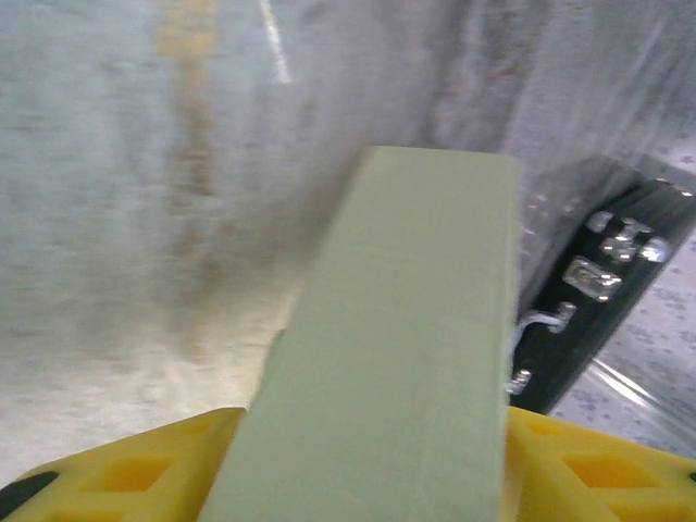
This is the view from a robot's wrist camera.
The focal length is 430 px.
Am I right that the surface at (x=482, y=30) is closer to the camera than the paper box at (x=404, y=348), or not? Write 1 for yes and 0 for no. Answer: 0
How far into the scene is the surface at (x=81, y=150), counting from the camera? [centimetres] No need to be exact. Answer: Maybe 7 centimetres.
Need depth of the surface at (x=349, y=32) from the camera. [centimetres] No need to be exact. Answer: 9 centimetres or so.
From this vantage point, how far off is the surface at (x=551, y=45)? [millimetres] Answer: It's 161 millimetres away.
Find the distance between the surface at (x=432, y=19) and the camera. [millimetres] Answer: Looks like 110 millimetres.
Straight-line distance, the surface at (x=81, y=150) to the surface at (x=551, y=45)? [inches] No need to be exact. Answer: I get 6 inches.
